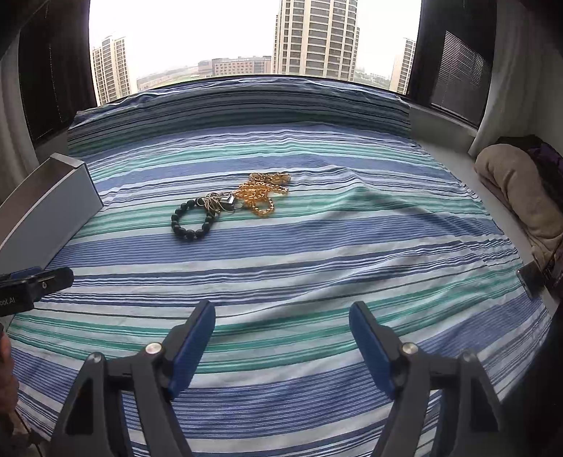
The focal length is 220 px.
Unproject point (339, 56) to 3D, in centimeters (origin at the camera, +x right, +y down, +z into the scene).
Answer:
(20.7, -63.4, 61.7)

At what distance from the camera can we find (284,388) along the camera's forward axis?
0.527 feet

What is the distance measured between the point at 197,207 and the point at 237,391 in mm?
261

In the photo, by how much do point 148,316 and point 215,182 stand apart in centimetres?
24.8

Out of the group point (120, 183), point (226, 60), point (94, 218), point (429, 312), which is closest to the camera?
point (429, 312)

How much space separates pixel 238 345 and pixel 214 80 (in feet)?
2.381

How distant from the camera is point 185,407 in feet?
0.452

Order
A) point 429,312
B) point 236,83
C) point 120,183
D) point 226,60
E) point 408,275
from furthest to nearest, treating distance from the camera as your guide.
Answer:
point 226,60 > point 236,83 > point 120,183 > point 408,275 > point 429,312

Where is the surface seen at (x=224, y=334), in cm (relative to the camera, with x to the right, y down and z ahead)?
(-5.5, 10.2, 19.4)

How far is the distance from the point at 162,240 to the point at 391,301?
302 mm

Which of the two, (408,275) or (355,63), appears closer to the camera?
(408,275)

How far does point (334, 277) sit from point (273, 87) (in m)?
0.555

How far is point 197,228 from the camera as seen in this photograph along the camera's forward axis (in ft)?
0.968

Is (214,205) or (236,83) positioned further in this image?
(236,83)

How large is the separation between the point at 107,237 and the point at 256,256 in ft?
0.807

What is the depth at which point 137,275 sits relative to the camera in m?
0.235

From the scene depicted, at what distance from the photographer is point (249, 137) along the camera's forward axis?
1.696 ft

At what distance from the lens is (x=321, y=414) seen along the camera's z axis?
0.466ft

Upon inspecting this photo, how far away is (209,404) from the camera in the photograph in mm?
144

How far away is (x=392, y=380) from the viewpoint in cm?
5.8

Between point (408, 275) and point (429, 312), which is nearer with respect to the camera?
point (429, 312)

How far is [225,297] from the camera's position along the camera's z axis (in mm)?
224

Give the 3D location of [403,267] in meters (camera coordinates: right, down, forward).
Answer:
(0.160, 0.049, 0.260)
